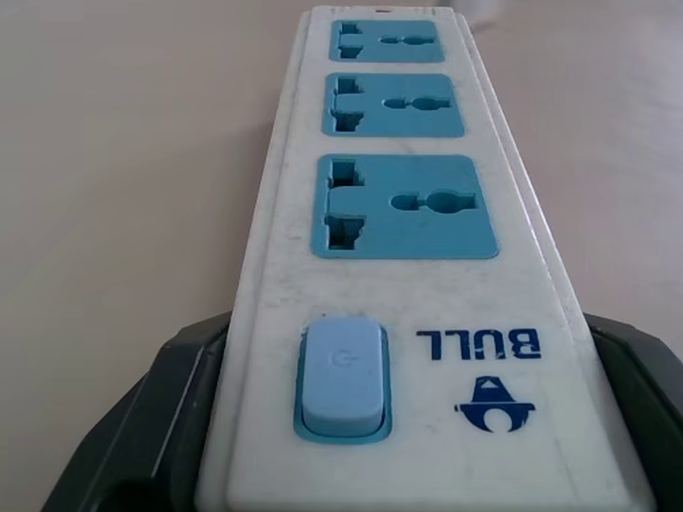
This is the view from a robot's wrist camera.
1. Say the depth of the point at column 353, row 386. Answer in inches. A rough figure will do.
3 inches
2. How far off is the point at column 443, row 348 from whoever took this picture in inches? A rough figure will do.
3 inches
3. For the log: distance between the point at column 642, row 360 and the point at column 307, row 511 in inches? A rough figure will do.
2 inches
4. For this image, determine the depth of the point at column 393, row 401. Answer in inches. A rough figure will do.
3 inches
